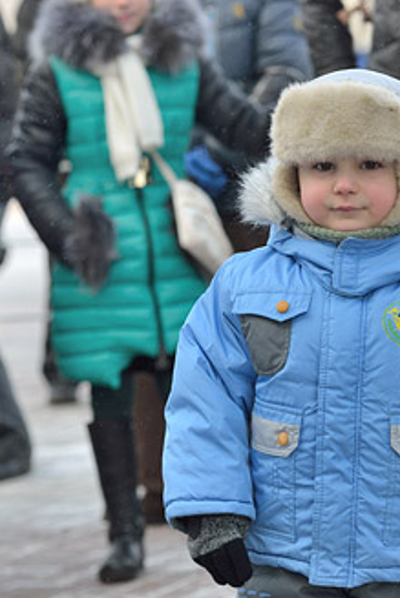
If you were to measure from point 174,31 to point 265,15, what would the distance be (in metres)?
1.79

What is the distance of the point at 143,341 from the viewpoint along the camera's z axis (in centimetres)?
1405

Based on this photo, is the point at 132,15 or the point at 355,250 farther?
the point at 132,15

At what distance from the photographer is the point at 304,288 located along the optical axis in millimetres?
8261

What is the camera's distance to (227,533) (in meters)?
8.09

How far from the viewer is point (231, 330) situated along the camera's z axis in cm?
834

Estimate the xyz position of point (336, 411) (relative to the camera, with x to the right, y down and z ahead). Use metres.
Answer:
(0.25, 0.20, 8.17)

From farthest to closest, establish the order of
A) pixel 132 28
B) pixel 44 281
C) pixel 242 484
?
1. pixel 44 281
2. pixel 132 28
3. pixel 242 484

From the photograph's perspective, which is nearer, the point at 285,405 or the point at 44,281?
the point at 285,405

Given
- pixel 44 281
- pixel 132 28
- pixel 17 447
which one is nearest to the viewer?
pixel 132 28

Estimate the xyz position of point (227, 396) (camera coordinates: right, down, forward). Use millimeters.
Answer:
(50, 179, 8290)

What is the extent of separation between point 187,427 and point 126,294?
19.3 ft

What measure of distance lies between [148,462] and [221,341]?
25.3 ft

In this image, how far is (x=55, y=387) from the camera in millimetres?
21943

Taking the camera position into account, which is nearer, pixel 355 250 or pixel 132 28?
pixel 355 250

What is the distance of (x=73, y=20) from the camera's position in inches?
554

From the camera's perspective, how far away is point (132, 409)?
14.6 m

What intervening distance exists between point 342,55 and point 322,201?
6.54m

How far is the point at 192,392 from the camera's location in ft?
27.1

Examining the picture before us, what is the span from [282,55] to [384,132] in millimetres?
7682

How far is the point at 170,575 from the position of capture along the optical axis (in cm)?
1446

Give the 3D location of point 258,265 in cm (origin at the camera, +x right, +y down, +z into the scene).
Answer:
(11, -6, 841)

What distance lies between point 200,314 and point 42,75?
5854 millimetres
